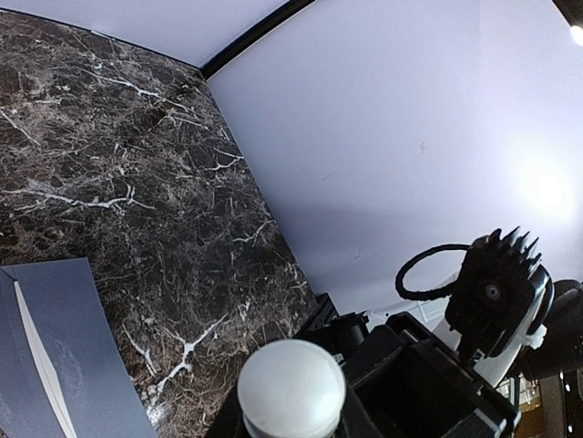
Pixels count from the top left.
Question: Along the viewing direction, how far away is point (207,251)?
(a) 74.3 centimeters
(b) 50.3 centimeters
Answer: (b)

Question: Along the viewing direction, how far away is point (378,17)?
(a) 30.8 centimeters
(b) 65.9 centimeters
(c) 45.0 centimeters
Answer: (b)

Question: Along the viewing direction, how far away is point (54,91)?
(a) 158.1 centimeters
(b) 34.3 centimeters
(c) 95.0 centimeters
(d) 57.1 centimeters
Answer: (b)

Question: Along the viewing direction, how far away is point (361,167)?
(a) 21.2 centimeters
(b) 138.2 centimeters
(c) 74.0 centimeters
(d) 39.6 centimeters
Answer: (c)

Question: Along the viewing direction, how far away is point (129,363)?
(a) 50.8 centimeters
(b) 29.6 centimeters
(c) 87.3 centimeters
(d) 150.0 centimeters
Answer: (b)

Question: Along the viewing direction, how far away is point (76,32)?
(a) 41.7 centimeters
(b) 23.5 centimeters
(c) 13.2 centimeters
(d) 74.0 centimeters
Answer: (a)

